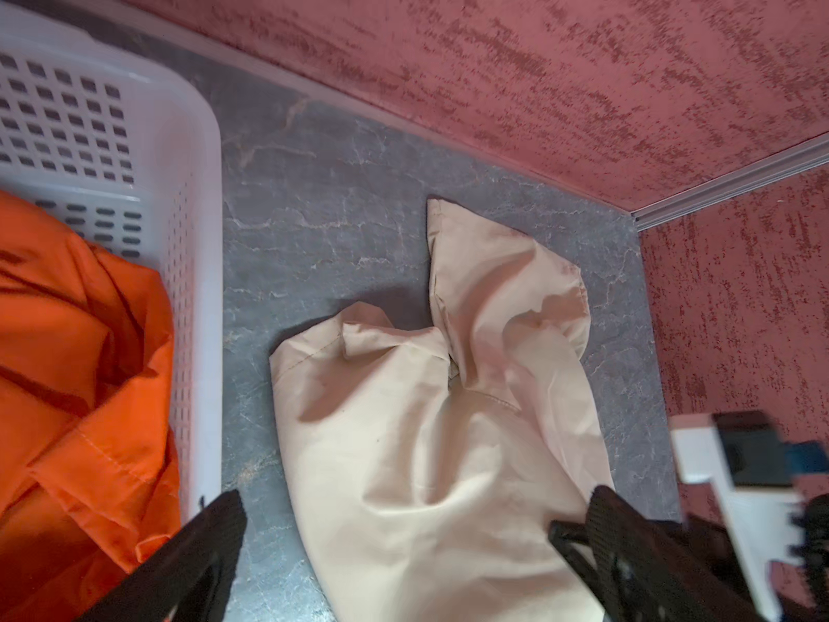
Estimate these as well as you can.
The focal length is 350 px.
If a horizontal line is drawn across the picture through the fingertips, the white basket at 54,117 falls above it.
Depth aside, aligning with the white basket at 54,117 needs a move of 21.8 cm left and 9.0 cm up.
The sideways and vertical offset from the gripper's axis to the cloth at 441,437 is 2.6 cm right and 14.6 cm down.
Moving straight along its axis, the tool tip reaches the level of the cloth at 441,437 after 16.8 cm.
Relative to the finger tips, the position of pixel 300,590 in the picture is lower.
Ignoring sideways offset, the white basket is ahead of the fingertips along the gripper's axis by 18.1 cm.
